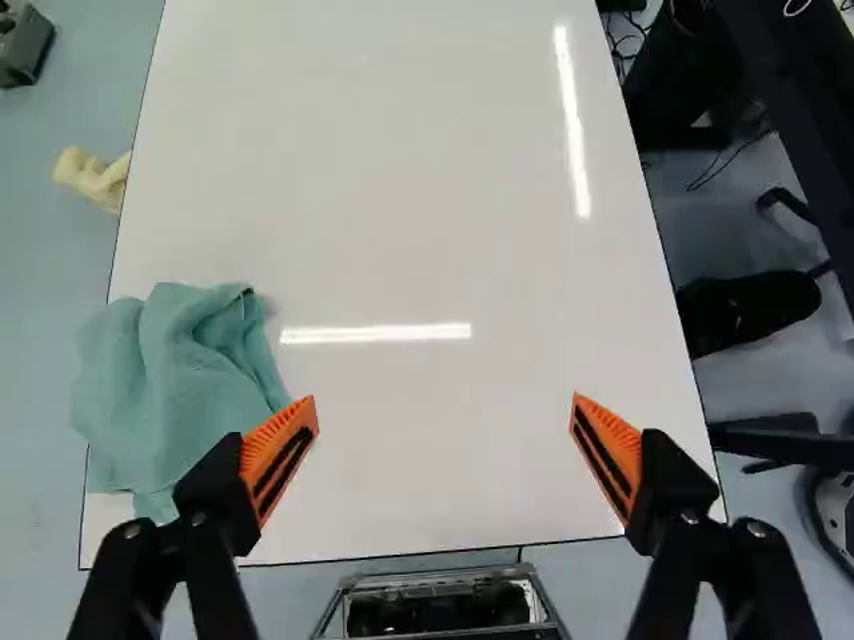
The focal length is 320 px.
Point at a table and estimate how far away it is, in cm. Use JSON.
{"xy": [400, 202], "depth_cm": 35.8}
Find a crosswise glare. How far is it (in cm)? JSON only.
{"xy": [376, 334], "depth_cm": 32.1}
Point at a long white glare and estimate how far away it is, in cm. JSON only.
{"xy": [575, 127], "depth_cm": 37.4}
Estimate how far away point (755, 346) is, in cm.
109.6
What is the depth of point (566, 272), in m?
0.334
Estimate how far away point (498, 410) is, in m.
0.298
